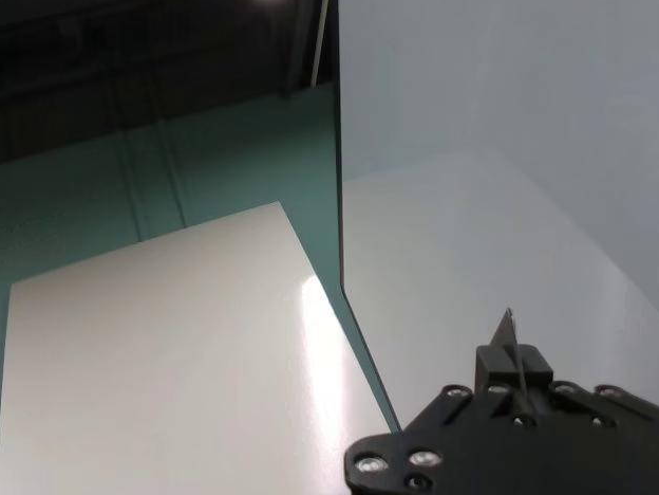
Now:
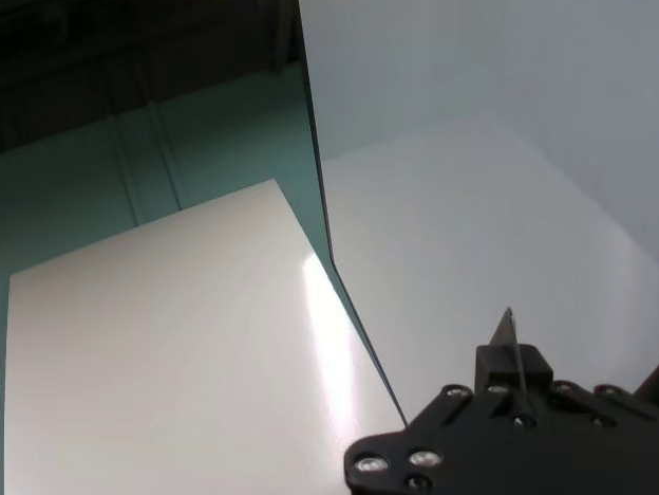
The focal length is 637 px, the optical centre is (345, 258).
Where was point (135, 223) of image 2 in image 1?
[139, 238]
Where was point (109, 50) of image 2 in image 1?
[122, 66]
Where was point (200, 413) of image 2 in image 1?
[197, 429]
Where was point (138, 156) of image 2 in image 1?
[145, 171]
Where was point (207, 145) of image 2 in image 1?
[214, 165]
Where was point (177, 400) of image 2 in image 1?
[176, 416]
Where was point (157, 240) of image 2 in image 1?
[161, 256]
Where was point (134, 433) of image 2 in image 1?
[131, 447]
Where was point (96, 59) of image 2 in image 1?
[108, 75]
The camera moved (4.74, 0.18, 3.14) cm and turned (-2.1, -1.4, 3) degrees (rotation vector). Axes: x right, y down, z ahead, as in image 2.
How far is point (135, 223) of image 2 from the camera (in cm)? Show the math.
Match in image 1: (139, 238)
Lens distortion: small
With the camera's turn undone = (139, 238) rotated by (2.1, 1.4, -3) degrees = (154, 225)
Disparity in x = 154 - 135 = 19 px
Pixels from centre = 154 - 345 = -191 px
Depth = (focal length * move right - pixels from centre * move ahead) / disparity = (637 * 4.74 - (-191) * 3.14) / 19 = (3019.38 - (-599.74)) / 19 = 3619.12 / 19 = 190.5 cm
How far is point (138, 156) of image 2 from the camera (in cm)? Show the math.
Match in image 1: (145, 171)
Lens distortion: small
With the camera's turn undone = (145, 171) rotated by (2.1, 1.4, -3) degrees = (156, 158)
Disparity in x = 156 - 138 = 18 px
Pixels from centre = 156 - 345 = -189 px
Depth = (focal length * move right - pixels from centre * move ahead) / disparity = (637 * 4.74 - (-189) * 3.14) / 18 = (3019.38 - (-593.46)) / 18 = 3612.84 / 18 = 200.7 cm
